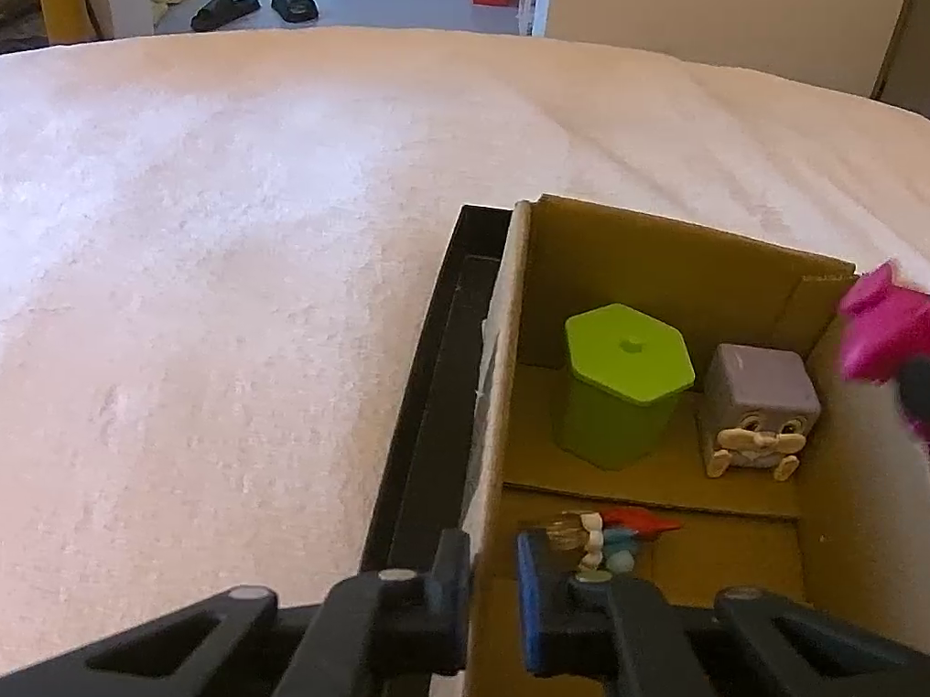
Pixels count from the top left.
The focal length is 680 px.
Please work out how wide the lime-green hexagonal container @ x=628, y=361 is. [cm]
4.5cm
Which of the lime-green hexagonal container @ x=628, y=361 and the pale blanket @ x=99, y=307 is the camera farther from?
The pale blanket
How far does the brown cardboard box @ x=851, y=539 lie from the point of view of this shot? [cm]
24.2cm
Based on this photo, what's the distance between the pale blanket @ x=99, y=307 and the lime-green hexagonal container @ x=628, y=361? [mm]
302mm
